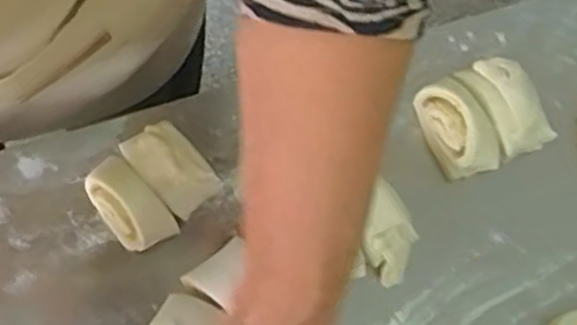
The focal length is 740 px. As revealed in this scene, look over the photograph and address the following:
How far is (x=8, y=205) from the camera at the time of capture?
49.4 cm

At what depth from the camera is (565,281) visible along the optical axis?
539 mm

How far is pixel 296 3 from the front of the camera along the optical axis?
0.30 meters

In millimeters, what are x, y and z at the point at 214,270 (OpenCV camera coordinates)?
(-48, 70, 478)

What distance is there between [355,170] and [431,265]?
0.23m

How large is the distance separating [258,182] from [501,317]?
0.27 metres

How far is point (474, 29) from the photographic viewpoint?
58.4 cm

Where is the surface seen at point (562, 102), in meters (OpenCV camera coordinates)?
(0.197, -0.044, 0.582)

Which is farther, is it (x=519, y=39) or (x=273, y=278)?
(x=519, y=39)

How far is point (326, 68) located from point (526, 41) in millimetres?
332

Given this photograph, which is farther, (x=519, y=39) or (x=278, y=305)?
(x=519, y=39)

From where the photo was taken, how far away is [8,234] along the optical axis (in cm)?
49.1

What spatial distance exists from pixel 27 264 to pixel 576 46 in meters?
0.43

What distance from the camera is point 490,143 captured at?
0.53 metres

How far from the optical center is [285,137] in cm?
31.5

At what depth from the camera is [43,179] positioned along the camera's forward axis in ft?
1.65

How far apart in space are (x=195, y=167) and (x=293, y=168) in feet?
0.58

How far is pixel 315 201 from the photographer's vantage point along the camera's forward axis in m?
0.31

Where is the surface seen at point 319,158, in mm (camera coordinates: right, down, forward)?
(12, -2, 311)

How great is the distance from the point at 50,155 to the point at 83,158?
0.02m
